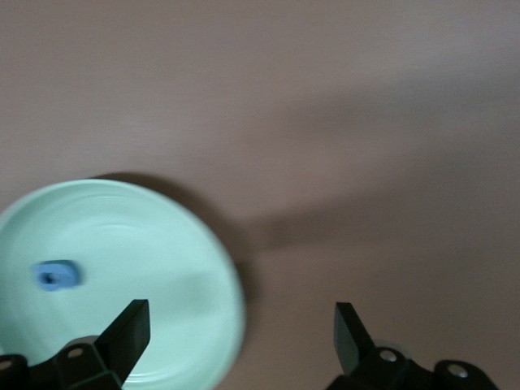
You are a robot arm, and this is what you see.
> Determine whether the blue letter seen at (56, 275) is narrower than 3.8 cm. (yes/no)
yes
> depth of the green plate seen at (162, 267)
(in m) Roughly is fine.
0.25 m
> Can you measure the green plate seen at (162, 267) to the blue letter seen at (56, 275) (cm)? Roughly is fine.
8 cm
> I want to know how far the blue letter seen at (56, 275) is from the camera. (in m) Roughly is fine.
0.25 m
